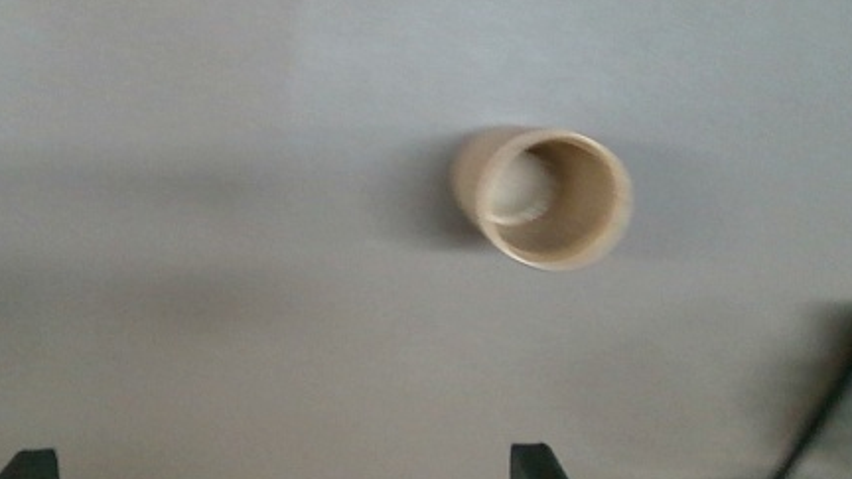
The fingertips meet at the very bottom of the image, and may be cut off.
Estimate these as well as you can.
fingertips—the brown cup distance?
(A) 8 centimetres
(B) 19 centimetres
(C) 41 centimetres
C
